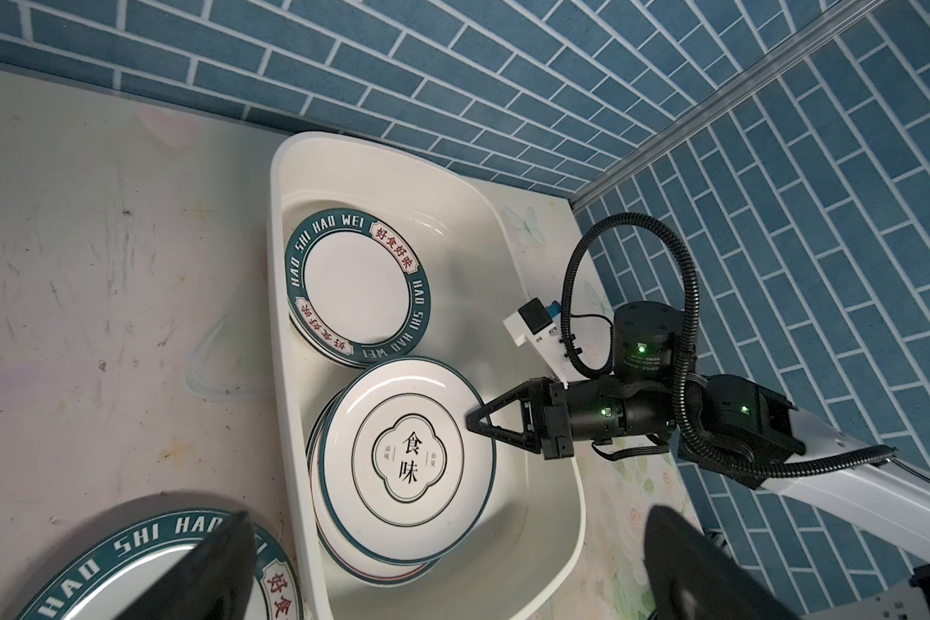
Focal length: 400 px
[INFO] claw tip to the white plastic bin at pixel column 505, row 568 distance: 0.413 metres
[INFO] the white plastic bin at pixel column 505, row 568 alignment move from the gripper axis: right by 0.066 metres / down by 0.354 metres
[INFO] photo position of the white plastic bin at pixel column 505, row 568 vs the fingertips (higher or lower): lower
